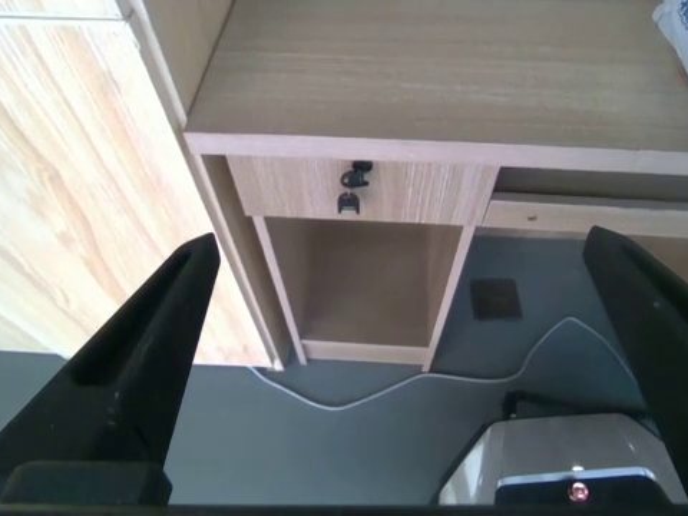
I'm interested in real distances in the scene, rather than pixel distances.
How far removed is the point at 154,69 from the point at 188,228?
20.2 cm

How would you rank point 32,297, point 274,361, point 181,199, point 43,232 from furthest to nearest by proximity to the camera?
point 274,361, point 32,297, point 43,232, point 181,199

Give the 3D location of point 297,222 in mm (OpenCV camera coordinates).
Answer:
(-80, -59, 787)

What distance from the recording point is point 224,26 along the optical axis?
52.5 cm

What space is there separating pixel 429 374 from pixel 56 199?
73.6 centimetres

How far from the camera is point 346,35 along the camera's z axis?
518mm

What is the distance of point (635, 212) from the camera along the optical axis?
0.52 metres

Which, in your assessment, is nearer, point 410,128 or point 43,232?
point 410,128

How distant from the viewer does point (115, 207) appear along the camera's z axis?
53.3 centimetres

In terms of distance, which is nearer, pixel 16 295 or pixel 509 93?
pixel 509 93

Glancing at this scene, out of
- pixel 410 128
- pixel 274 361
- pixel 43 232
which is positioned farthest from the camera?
pixel 274 361

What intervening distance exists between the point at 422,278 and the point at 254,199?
515 mm

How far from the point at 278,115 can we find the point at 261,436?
0.67 meters

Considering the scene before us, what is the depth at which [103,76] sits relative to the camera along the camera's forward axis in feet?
1.29

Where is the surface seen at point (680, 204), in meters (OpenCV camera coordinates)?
(0.378, -0.061, 0.513)

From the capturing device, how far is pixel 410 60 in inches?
19.45

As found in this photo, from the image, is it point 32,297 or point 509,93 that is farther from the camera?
point 32,297

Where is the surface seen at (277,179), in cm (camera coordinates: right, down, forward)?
(-7.2, -8.3, 50.0)

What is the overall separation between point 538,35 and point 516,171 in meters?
0.16

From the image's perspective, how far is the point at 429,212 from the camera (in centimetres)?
53.1

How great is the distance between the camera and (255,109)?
1.486ft

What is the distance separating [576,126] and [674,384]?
414 millimetres

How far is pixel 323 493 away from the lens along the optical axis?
84.7 cm
